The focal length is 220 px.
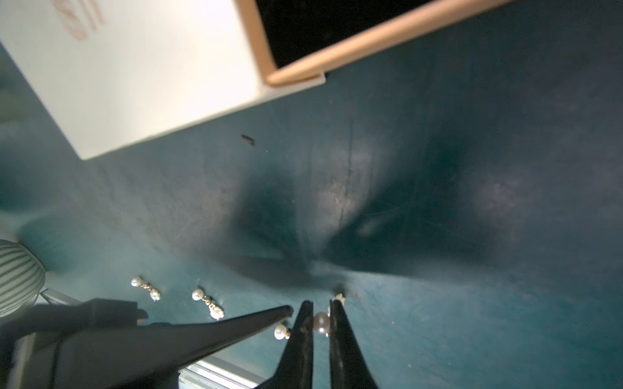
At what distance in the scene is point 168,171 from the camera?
0.132m

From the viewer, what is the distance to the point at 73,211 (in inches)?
8.51

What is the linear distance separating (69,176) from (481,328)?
0.304m

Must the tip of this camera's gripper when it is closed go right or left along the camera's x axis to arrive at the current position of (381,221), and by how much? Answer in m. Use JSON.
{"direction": "right", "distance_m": 0.028}

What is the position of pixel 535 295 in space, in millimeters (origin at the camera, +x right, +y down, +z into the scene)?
(82, 36, 81)

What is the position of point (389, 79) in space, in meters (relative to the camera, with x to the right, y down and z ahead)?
(0.024, -0.033, 0.069)

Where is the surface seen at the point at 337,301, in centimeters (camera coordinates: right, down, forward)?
(1.0, 4.3, 9.2)

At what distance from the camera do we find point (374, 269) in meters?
0.104

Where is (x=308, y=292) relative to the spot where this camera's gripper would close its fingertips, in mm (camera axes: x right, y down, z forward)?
(-4, 6, 35)

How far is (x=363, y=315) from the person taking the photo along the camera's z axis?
0.396ft

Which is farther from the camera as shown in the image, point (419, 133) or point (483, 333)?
point (483, 333)

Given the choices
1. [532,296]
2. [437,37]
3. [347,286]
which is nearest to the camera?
[437,37]

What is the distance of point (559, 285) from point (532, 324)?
0.021 meters

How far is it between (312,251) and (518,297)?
0.085 m

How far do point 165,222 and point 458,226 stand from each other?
18.0cm

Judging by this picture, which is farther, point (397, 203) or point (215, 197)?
point (215, 197)

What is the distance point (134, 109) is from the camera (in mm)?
66

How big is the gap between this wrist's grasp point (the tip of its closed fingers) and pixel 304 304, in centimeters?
0.7

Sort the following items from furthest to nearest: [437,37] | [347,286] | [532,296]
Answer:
[347,286]
[532,296]
[437,37]

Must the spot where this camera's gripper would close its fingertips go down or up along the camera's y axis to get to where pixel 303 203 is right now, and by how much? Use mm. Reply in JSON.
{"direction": "up", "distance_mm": 45}

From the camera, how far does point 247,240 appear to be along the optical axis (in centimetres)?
13.2

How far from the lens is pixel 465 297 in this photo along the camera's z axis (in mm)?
92

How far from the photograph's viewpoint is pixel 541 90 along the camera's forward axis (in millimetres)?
57

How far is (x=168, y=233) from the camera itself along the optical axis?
16.4cm

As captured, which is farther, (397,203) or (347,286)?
(347,286)

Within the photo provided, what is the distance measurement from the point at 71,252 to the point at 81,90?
1.103 ft
